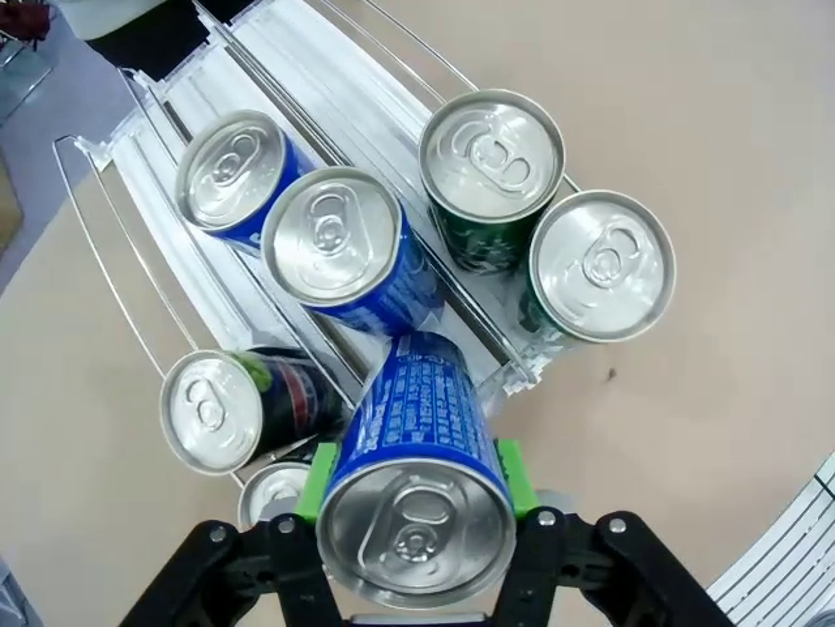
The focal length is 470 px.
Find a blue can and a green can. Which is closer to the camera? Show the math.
Blue can: at (415, 525), depth ~ 10.3 cm
Green can: at (491, 157), depth ~ 15.7 cm
Depths: 10.3 < 15.7
Closer to the camera: blue can
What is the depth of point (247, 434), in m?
0.177
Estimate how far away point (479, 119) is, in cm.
15.8
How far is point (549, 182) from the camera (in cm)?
15.5
